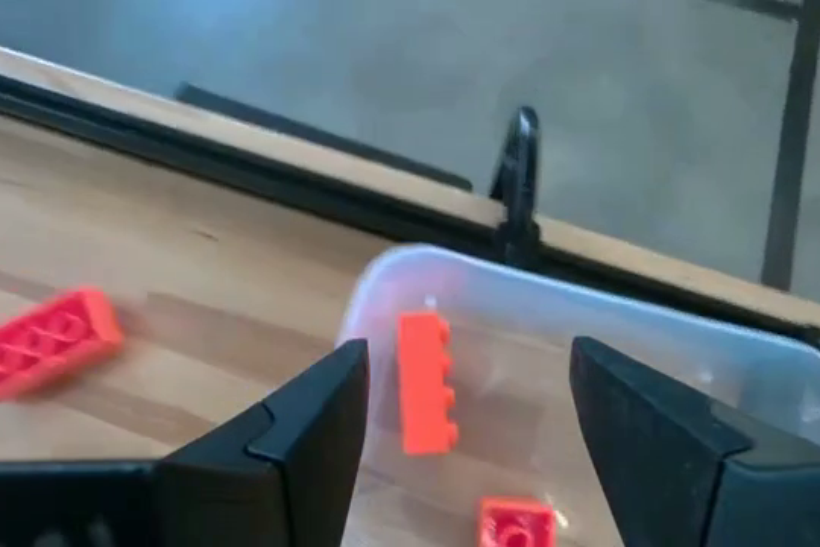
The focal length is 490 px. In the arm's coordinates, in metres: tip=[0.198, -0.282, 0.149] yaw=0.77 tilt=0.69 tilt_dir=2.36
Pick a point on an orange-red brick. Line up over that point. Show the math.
Orange-red brick: pixel (427, 385)
Going straight down, the gripper lands at: (453, 403)
Offset right in the picture ≈ -0.012 m
Offset up in the picture ≈ 0.009 m
Picture right, in the arm's axes = (cos(yaw), sin(yaw)) = (cos(0.77), sin(0.77)) = (0.718, 0.696)
Picture up, in the arm's axes = (-sin(yaw), cos(yaw)) = (-0.696, 0.718)
Move = offset right × picture right + offset up × picture up = -0.012 × (0.718, 0.696) + 0.009 × (-0.696, 0.718) = (-0.015, -0.002) m
New position = tip + move = (0.198, -0.282) + (-0.015, -0.002) = (0.183, -0.284) m
Distance to move = √((-0.015)² + (-0.002)²) = 0.015 m
Lined up before moving (within 0.02 m)? 0.015 < 0.02, so yes
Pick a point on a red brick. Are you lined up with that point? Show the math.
Red brick: pixel (518, 526)
Going straight down, the gripper lands at: (453, 403)
Offset right in the picture ≈ 0.029 m
Offset up in the picture ≈ -0.052 m
Picture right, in the arm's axes = (cos(yaw), sin(yaw)) = (cos(0.77), sin(0.77)) = (0.718, 0.696)
Picture up, in the arm's axes = (-sin(yaw), cos(yaw)) = (-0.696, 0.718)
Move = offset right × picture right + offset up × picture up = 0.029 × (0.718, 0.696) + (-0.052) × (-0.696, 0.718) = (0.057, -0.017) m
New position = tip + move = (0.198, -0.282) + (0.057, -0.017) = (0.255, -0.299) m
Distance to move = √(0.057² + (-0.017)²) = 0.059 m
Lined up (within 0.02 m)? 0.059 ≥ 0.02, so no
